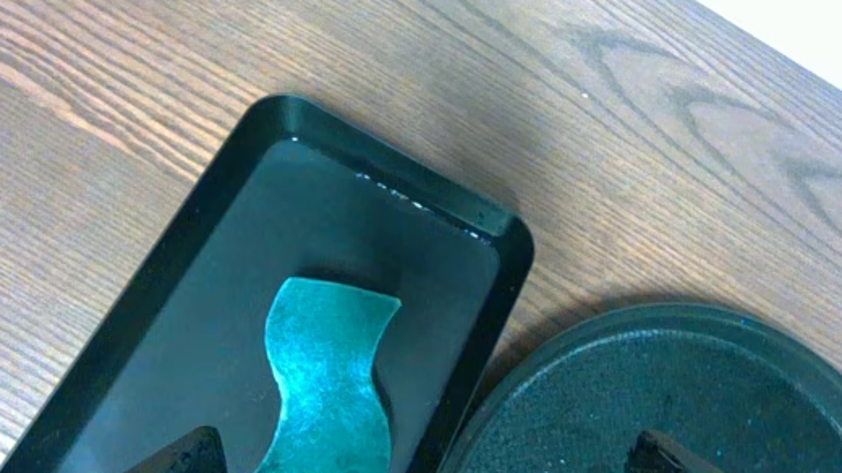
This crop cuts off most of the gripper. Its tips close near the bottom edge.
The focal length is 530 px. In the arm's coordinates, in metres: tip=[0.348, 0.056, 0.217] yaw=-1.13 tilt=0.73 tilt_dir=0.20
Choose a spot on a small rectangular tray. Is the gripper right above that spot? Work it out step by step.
Small rectangular tray: at (314, 204)
Spot straight below the gripper: (347, 423)
Offset right in the picture: about -0.025 m
Offset up in the picture: about 0.133 m
Picture right, in the arm's axes = (cos(yaw), sin(yaw)) = (cos(-1.13), sin(-1.13)) = (0.427, -0.904)
Picture up, in the arm's axes = (-sin(yaw), cos(yaw)) = (0.904, 0.427)
Move = offset right * picture right + offset up * picture up = -0.025 * (0.427, -0.904) + 0.133 * (0.904, 0.427) = (0.110, 0.079) m
Goal = tip + move = (0.348, 0.056) + (0.110, 0.079) = (0.458, 0.135) m
Length of the move = sqrt(0.110^2 + 0.079^2) = 0.135 m
Lined up (within 0.02 m)? 0.135 >= 0.02, so no
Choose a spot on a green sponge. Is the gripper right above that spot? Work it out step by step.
Green sponge: at (329, 455)
Spot straight below the gripper: (347, 423)
Offset right in the picture: about -0.009 m
Offset up in the picture: about -0.016 m
Picture right, in the arm's axes = (cos(yaw), sin(yaw)) = (cos(-1.13), sin(-1.13)) = (0.427, -0.904)
Picture up, in the arm's axes = (-sin(yaw), cos(yaw)) = (0.904, 0.427)
Move = offset right * picture right + offset up * picture up = -0.009 * (0.427, -0.904) + (-0.016) * (0.904, 0.427) = (-0.018, 0.001) m
Goal = tip + move = (0.348, 0.056) + (-0.018, 0.001) = (0.330, 0.057) m
Length of the move = sqrt((-0.018)^2 + 0.001^2) = 0.018 m
Lined up (within 0.02 m)? 0.018 < 0.02, so yes
